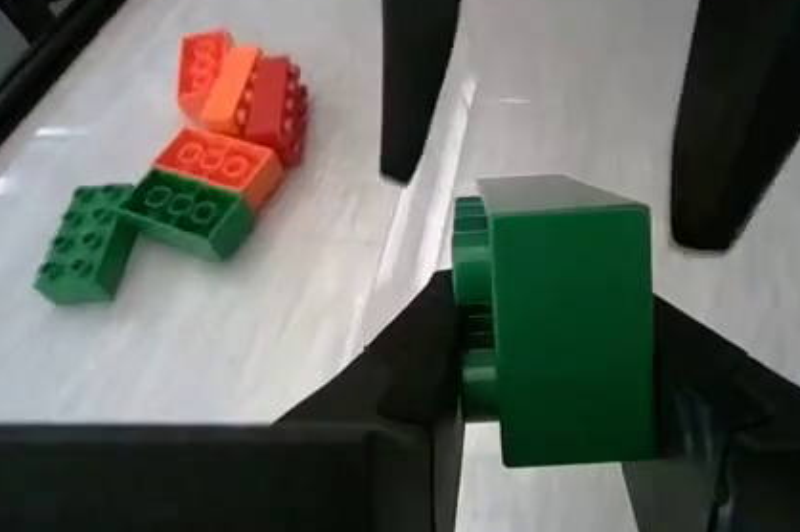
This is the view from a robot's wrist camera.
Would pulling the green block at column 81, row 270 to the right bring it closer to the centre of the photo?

yes

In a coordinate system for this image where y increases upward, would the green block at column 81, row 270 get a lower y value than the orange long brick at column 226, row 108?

yes

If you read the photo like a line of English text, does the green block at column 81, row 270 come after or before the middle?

before

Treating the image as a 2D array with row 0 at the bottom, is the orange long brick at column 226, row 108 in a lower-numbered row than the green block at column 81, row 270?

no

